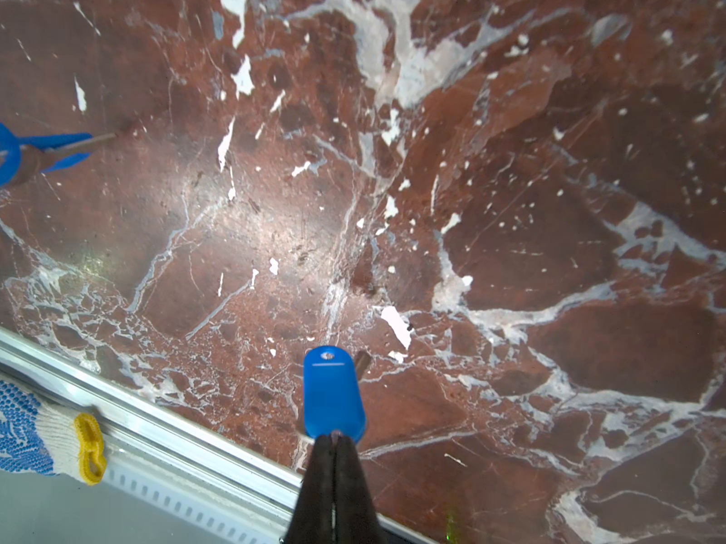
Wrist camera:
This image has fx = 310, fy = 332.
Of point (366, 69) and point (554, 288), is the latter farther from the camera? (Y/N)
Y
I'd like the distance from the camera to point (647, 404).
18.0 centimeters
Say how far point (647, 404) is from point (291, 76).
23.6 centimeters
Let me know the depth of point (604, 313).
16.0 centimeters
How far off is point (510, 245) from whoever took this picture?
15.0 centimeters
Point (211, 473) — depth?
24.4 centimeters
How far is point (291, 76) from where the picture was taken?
12.6 centimeters
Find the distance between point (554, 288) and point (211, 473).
27.9 centimeters
